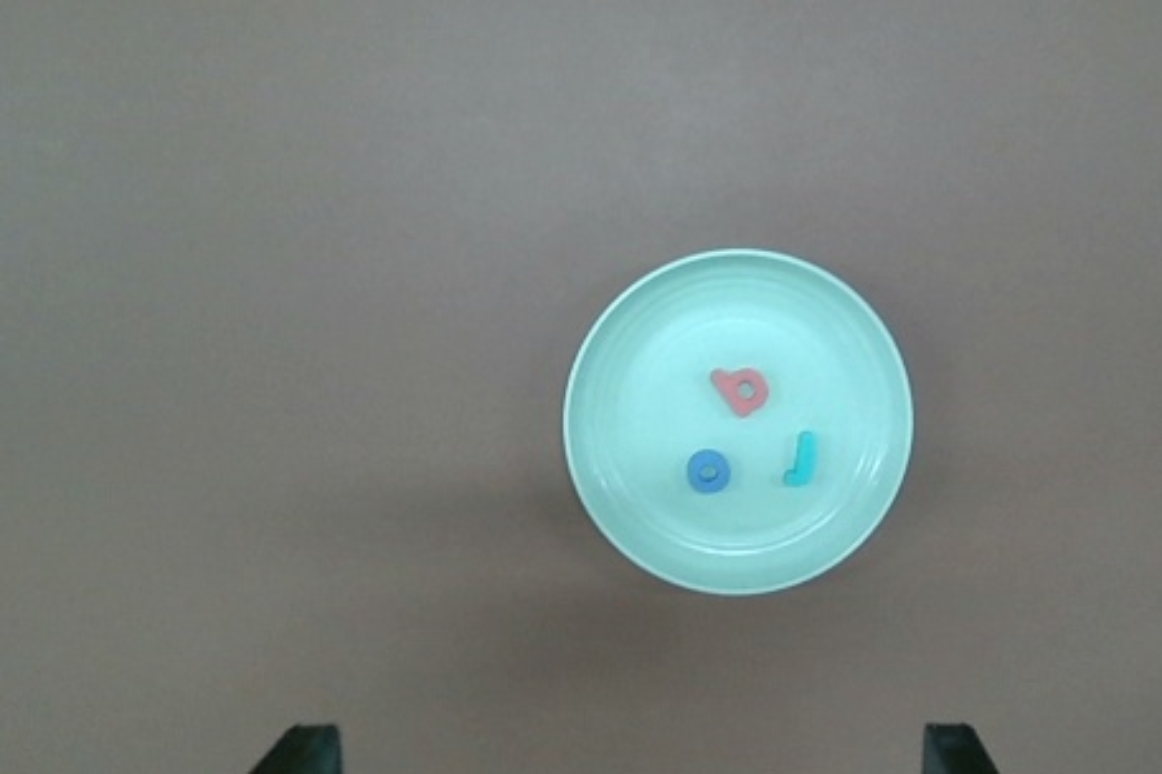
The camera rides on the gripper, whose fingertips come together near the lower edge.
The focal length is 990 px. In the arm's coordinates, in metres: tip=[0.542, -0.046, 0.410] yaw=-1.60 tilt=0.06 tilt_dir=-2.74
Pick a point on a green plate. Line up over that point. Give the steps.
Green plate: pixel (643, 392)
Going straight down, the gripper lands at: (663, 381)
Offset right in the image ≈ -0.012 m
Offset up in the image ≈ -0.005 m
Image right, in the arm's axes = (cos(yaw), sin(yaw)) = (cos(-1.60), sin(-1.60)) = (-0.029, -1.000)
Image up, in the arm's axes = (-sin(yaw), cos(yaw)) = (1.000, -0.029)
Move = offset right · image right + offset up · image up = -0.012 · (-0.029, -1.000) + (-0.005) · (1.000, -0.029) = (-0.005, 0.012) m
Goal = tip + move = (0.542, -0.046) + (-0.005, 0.012) = (0.537, -0.034) m
Length of the move = √((-0.005)² + 0.012²) = 0.013 m
Lined up before the move (within 0.02 m)? 0.013 < 0.02, so yes
